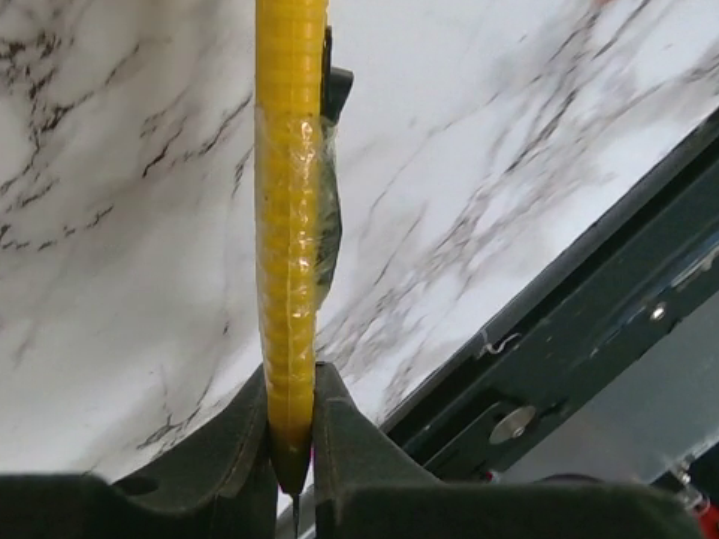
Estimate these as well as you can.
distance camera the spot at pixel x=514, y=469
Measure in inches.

approx. 15.5 inches

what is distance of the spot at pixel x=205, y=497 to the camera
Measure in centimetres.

approx. 6.3 centimetres

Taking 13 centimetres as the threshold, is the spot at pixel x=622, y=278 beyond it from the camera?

yes

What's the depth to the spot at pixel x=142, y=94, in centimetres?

approx. 11.8 centimetres

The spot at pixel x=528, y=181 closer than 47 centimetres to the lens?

yes

